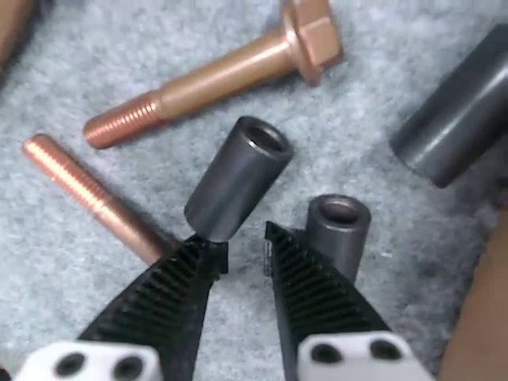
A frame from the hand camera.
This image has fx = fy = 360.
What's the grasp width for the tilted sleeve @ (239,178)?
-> 17 mm
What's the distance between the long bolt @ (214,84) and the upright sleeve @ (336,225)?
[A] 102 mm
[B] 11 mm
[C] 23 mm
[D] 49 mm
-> D
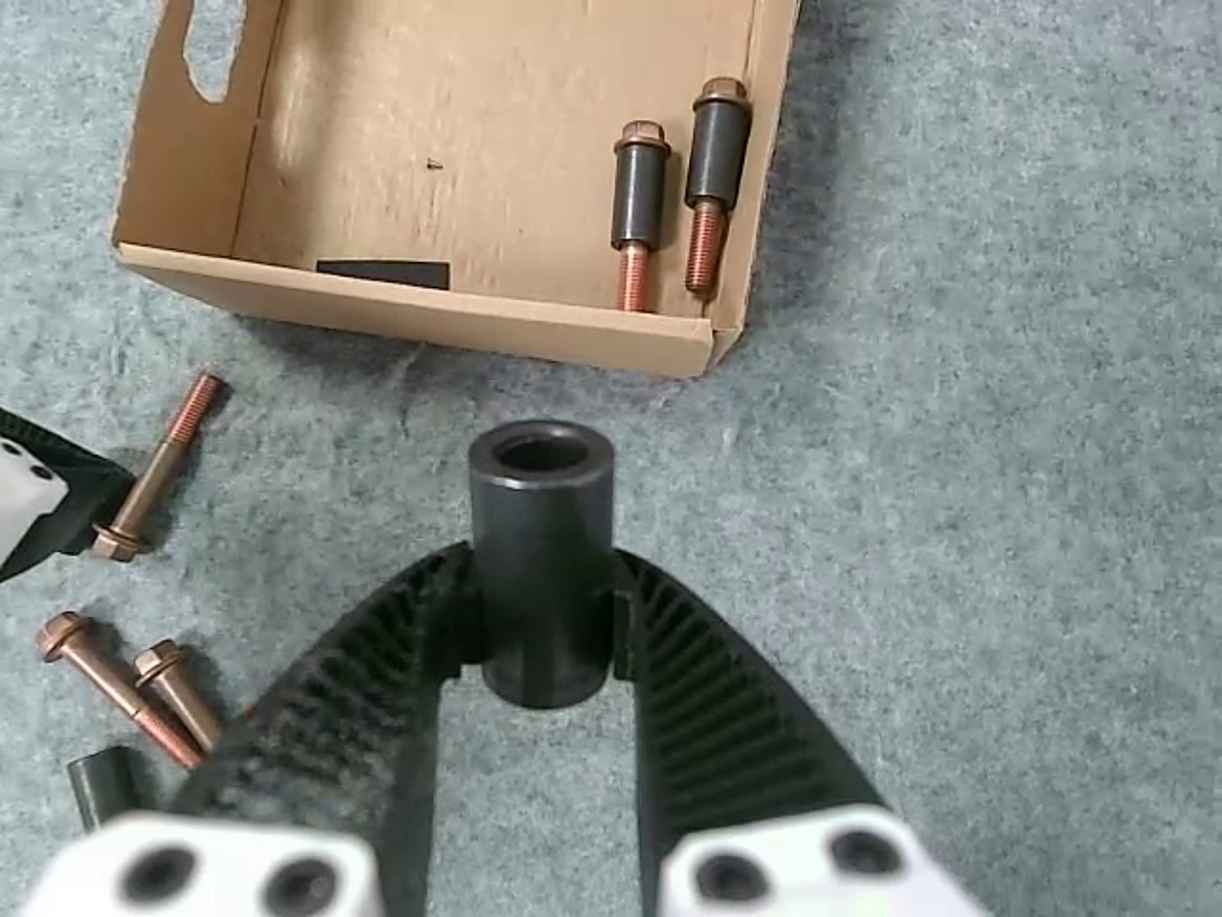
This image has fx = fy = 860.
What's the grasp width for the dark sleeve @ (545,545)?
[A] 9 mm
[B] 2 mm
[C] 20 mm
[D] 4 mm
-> C
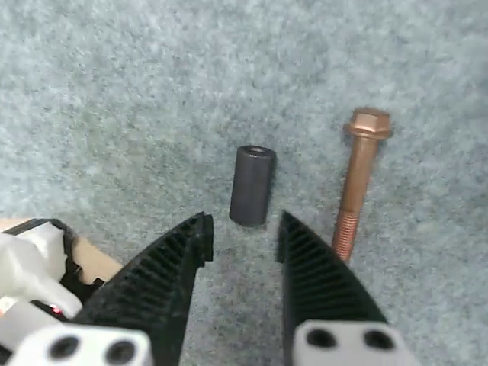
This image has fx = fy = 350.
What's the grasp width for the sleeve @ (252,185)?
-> 18 mm
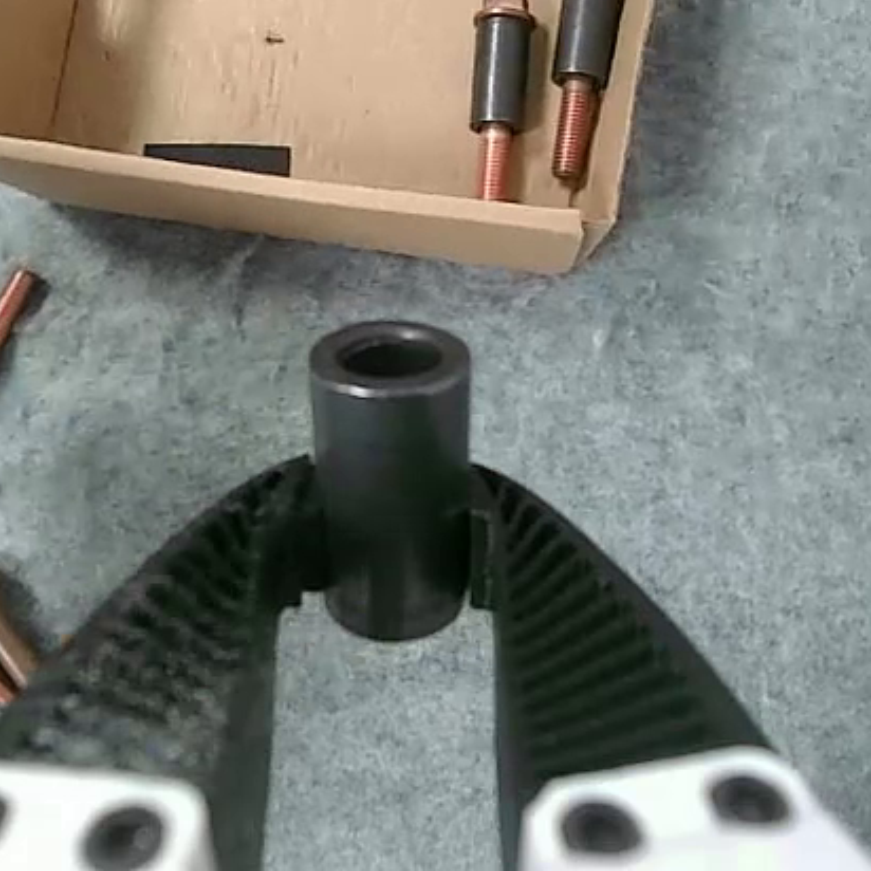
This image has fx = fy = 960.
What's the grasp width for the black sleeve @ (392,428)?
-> 20 mm
